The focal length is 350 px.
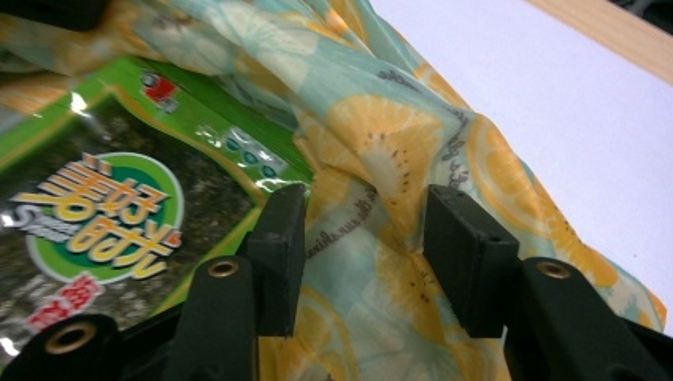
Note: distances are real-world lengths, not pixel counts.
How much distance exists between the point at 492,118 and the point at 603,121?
0.221 feet

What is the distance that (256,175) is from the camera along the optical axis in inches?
5.26

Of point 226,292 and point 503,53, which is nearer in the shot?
point 226,292

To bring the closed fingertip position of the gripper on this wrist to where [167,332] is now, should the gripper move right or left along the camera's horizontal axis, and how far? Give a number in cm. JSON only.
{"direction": "left", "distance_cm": 4.0}

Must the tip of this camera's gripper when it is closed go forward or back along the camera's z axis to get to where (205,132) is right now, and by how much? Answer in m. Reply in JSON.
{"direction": "forward", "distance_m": 0.026}

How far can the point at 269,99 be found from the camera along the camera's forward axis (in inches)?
5.15

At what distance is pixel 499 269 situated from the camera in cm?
7.1

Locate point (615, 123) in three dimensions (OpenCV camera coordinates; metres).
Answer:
(0.159, -0.039, 0.194)

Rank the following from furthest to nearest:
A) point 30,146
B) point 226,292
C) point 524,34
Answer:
point 524,34 → point 30,146 → point 226,292

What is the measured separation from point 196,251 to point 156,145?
48 mm

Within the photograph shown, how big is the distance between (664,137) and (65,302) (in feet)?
0.958

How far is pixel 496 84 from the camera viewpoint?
0.646ft

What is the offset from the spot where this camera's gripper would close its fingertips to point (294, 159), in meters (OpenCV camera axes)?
(-0.025, -0.021, 0.025)

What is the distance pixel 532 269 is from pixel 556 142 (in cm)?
14.7

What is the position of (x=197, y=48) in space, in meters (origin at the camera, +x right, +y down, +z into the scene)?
(-0.054, -0.056, 0.134)

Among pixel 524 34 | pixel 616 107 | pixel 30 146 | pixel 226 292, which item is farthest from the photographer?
pixel 524 34

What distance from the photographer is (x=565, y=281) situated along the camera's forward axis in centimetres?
6.4

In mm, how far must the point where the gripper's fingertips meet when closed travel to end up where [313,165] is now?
29

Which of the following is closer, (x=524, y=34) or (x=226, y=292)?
(x=226, y=292)

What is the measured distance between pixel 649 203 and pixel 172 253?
22.2cm

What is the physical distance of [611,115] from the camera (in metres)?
0.196

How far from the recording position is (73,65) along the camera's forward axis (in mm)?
142

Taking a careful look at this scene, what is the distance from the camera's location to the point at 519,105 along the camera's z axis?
19.2cm

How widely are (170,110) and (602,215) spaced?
0.204 m

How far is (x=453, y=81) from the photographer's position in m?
0.194

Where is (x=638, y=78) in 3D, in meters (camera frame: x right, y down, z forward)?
(0.188, -0.070, 0.212)

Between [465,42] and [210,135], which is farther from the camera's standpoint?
[465,42]
